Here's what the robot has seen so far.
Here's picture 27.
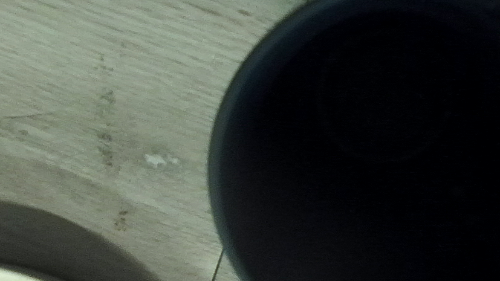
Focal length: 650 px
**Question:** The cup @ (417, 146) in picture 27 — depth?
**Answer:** The depth is 0.249 meters.

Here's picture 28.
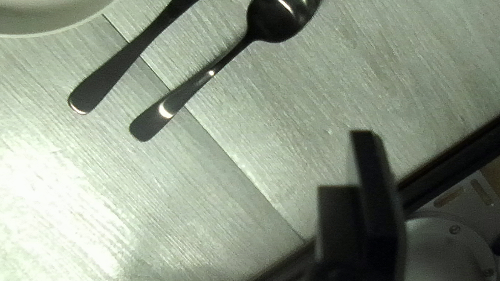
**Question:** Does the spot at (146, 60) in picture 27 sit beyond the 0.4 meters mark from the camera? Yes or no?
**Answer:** no

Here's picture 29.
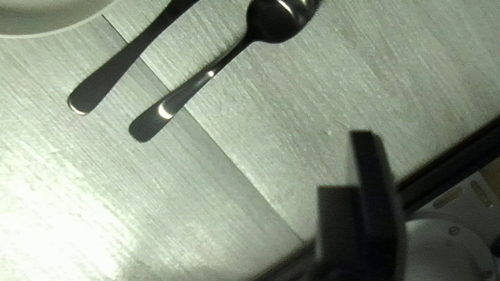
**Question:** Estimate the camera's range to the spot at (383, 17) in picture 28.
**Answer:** Approximately 0.497 meters.

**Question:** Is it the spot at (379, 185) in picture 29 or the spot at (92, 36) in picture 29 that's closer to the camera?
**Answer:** The spot at (379, 185) in picture 29, by the look of it.

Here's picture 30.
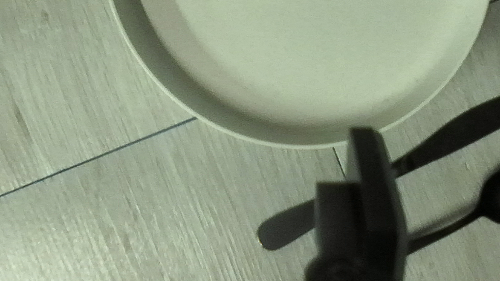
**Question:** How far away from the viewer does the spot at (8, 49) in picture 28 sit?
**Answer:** It's about 0.524 meters away.

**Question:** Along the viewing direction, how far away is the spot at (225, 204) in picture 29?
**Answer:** The camera is 0.565 meters from the spot at (225, 204) in picture 29.

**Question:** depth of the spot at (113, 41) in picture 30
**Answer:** Its depth is about 0.432 meters.

